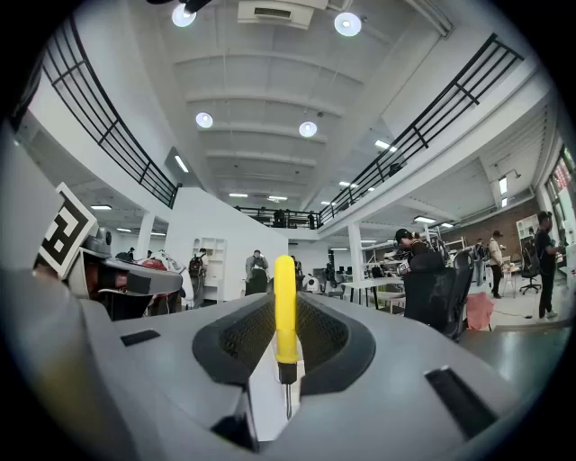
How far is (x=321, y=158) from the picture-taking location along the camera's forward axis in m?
5.44

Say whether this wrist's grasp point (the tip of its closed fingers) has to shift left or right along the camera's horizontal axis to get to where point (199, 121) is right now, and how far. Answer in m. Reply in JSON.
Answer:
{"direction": "left", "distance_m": 2.499}

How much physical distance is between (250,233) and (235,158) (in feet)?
11.79

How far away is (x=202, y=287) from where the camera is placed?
125.04 inches

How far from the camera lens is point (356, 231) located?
362.9 centimetres

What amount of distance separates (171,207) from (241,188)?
3840 millimetres

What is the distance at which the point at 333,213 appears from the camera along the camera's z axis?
507.5 centimetres

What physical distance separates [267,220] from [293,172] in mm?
2627

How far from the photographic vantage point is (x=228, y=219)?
152.33 inches

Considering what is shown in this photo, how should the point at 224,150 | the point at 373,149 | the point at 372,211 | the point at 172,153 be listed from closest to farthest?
the point at 372,211
the point at 172,153
the point at 373,149
the point at 224,150

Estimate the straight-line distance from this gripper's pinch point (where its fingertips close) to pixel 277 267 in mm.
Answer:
20

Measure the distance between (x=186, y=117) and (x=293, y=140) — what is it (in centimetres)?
393.6

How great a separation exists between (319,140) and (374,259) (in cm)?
469.5

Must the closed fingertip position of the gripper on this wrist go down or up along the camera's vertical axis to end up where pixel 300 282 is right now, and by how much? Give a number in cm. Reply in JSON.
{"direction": "down", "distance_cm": 35.3}

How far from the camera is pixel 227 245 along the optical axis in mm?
3656

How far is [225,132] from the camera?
4.14 m

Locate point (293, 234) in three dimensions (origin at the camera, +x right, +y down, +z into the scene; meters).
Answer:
(0.222, 0.263, 5.466)

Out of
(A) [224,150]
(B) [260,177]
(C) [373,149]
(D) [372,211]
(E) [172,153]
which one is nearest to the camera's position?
(D) [372,211]

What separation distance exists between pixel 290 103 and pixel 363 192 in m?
3.63

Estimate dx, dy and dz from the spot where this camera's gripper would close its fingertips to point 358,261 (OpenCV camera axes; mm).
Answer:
(1894, 848, 3255)

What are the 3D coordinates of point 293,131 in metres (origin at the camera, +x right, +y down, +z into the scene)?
(0.202, -3.563, 4.373)

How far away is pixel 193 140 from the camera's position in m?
3.91

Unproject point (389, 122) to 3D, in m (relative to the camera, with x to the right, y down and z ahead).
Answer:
(2.509, -2.618, 2.405)

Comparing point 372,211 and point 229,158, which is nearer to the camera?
point 372,211

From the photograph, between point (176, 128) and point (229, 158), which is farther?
point (229, 158)

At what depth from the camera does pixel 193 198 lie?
12.461 ft

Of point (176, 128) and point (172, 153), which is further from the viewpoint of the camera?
point (172, 153)
